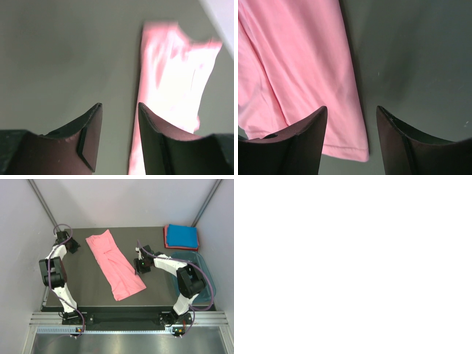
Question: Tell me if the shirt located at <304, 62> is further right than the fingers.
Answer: no

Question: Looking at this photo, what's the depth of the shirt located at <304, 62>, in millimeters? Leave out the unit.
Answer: 171

